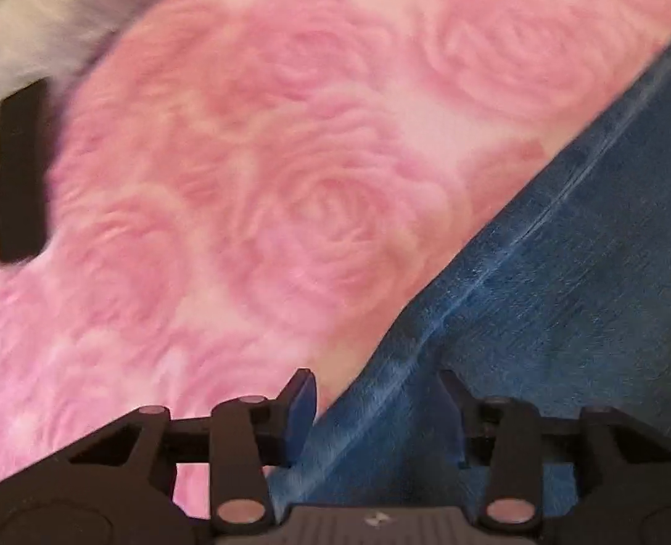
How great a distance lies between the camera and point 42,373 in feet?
0.927

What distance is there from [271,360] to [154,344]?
79mm

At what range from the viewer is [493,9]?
21.7 cm

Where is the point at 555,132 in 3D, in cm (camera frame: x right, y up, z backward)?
(10.4, 6.9, -19.4)

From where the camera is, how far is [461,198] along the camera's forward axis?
0.203 m

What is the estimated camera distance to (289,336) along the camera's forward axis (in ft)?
0.711

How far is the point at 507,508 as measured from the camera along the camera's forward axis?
59 mm

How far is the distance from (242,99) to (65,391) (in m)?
0.227

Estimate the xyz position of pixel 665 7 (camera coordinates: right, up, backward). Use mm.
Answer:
(184, 158, -179)

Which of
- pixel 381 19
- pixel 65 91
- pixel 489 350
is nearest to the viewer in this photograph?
pixel 489 350

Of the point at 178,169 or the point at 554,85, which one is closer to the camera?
the point at 554,85

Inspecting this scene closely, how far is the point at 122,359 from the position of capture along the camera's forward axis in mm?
254

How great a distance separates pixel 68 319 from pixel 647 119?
36.2 cm

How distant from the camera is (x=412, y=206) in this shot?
211 mm

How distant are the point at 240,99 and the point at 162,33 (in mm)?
135

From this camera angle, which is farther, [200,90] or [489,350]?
[200,90]

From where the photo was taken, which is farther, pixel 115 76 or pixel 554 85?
pixel 115 76

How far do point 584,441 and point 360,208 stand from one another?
16.0cm

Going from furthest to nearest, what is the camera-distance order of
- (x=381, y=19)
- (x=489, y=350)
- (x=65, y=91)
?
(x=65, y=91) > (x=381, y=19) > (x=489, y=350)

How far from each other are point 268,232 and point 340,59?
4.30 inches

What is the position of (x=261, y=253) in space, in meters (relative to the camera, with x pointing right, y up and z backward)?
(-0.038, 0.010, -0.234)

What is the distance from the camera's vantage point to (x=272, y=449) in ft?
0.320

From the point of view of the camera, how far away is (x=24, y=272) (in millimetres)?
316
